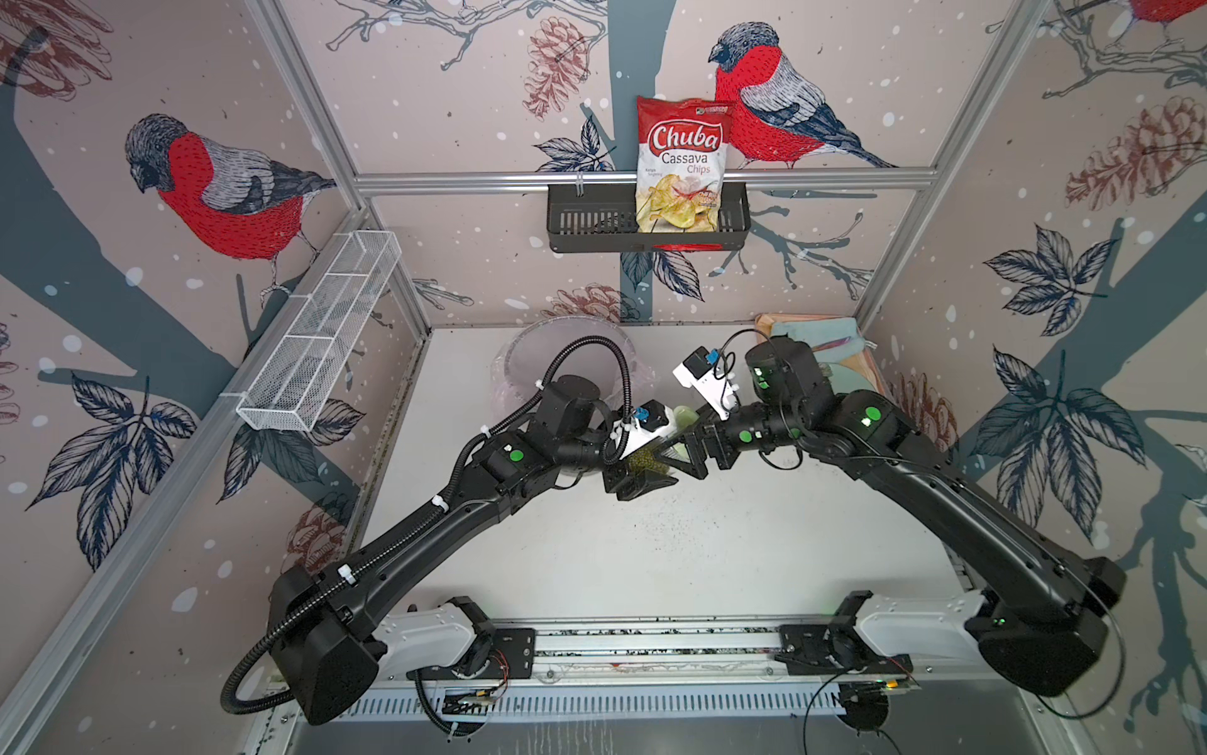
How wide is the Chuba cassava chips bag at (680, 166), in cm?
17.6
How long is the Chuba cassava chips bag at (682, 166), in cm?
24.7
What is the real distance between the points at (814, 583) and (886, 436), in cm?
50.1
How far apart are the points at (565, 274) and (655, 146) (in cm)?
41.3
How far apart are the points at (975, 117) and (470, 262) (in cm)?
109.4
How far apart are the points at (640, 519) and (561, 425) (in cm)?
43.3
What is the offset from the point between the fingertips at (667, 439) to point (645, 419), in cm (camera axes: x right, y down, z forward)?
-3.6, -3.8, -7.2
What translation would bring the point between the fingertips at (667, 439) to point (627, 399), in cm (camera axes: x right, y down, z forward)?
-5.8, -6.3, -7.2
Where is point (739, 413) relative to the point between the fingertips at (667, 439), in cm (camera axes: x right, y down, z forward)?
8.2, -4.6, -8.0
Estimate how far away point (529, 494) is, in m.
0.526
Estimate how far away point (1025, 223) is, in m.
0.763
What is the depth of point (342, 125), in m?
0.889
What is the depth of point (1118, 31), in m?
0.626
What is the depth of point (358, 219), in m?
0.962
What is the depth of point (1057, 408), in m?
0.722
